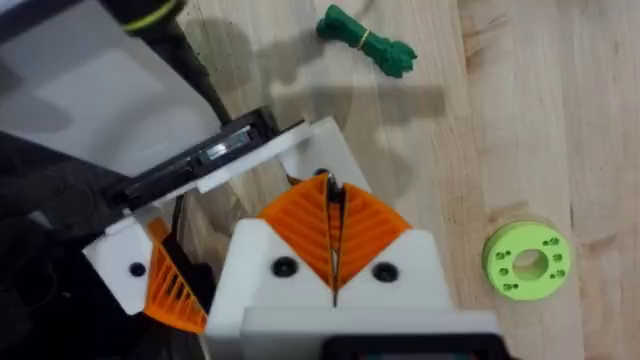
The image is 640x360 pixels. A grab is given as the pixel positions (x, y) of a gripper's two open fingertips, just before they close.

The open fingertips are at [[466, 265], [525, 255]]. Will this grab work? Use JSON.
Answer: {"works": true}

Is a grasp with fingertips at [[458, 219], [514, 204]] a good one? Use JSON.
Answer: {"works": false, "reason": "misses"}

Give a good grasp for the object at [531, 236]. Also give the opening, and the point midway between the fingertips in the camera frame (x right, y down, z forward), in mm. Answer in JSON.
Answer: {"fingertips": [[486, 290], [521, 257]], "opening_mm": 54, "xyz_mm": [200, 112, 409]}

